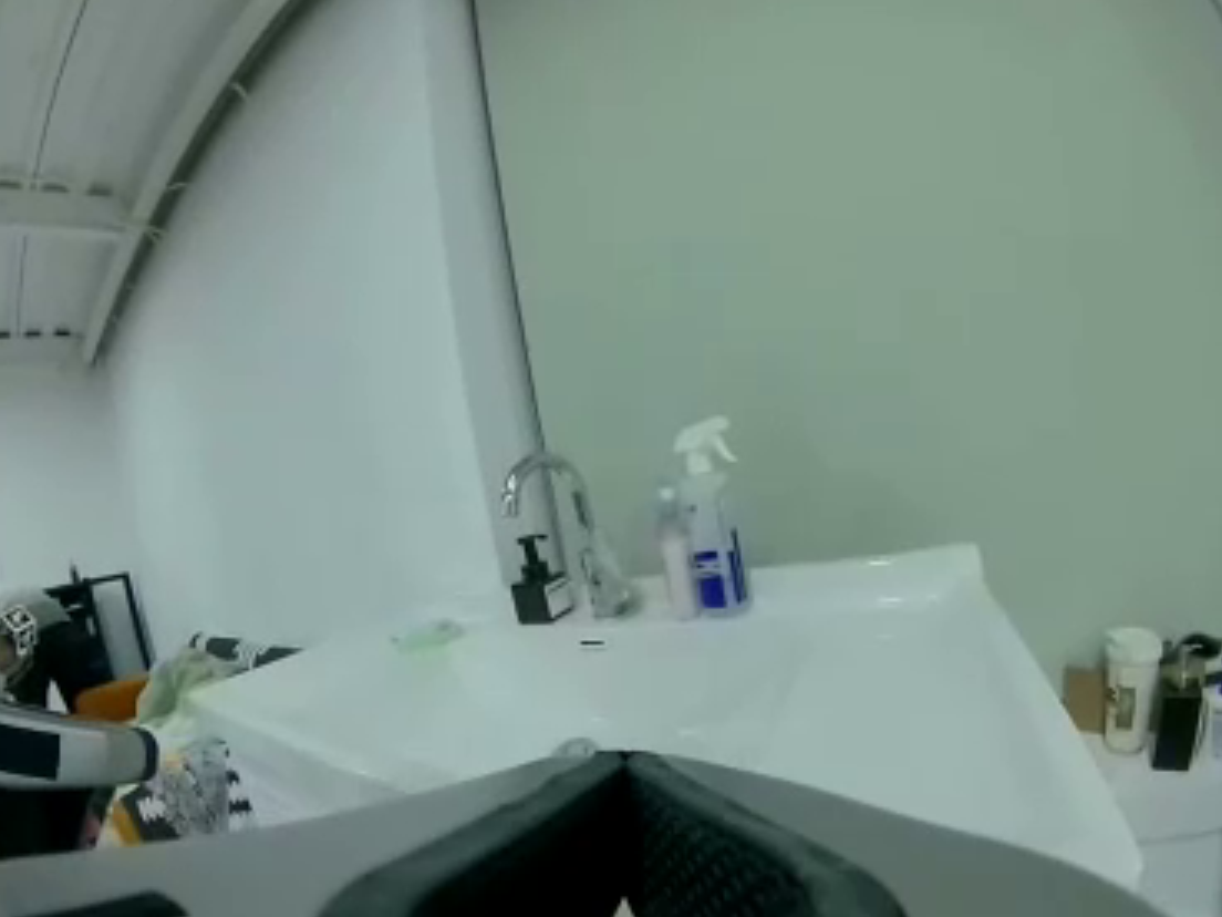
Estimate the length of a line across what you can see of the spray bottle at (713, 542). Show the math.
Actual span ≈ 24.1 cm
Edges: (699, 422), (722, 613)
Span in the image = √((722 - 699)² + (613 - 422)²) = 192 px
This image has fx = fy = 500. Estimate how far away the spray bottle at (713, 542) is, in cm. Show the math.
Distance from the camera = focal length × actual span / span in the image = 500 × 24.1 / 192 = 62.8 cm
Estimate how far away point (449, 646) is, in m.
0.743
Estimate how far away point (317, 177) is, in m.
1.064
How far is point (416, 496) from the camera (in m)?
0.992
